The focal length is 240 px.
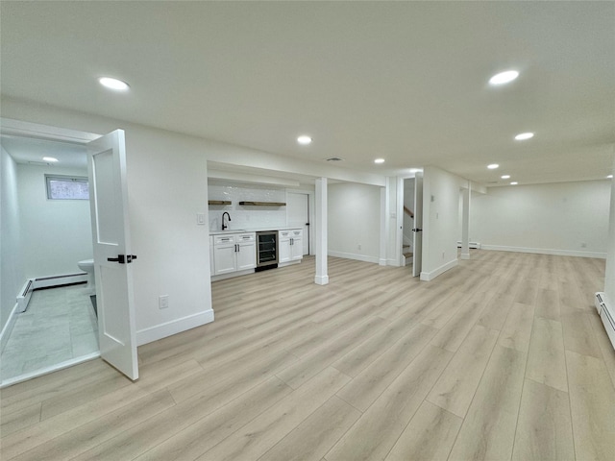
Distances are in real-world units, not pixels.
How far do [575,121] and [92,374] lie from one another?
4.86m

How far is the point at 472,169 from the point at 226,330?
5.38 m

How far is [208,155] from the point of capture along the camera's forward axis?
2854 millimetres

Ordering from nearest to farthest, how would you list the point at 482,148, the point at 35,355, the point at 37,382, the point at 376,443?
the point at 376,443, the point at 37,382, the point at 35,355, the point at 482,148

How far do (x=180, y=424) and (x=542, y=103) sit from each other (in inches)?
136

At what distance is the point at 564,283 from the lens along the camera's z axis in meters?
4.44

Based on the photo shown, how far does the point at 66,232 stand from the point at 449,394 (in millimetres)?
6189

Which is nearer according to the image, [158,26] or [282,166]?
[158,26]

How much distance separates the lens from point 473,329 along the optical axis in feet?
8.95

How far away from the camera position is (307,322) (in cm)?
294

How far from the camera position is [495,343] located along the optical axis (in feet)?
8.06

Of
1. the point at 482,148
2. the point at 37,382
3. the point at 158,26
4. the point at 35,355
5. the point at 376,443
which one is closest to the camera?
the point at 158,26

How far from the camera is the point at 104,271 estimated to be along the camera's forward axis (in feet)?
7.13

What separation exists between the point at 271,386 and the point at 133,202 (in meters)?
2.09

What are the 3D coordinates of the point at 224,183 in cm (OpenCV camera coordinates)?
(-188, -105, 554)

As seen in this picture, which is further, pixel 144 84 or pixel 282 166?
pixel 282 166

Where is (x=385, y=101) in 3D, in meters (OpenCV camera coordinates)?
(0.60, -0.98, 1.86)

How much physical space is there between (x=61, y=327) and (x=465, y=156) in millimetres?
5841

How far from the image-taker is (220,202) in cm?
522

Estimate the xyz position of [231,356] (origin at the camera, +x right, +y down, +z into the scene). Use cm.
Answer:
(-70, 116, 225)

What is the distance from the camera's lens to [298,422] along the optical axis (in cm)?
154

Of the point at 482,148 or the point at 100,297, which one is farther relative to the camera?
the point at 482,148

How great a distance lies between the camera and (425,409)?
164 centimetres
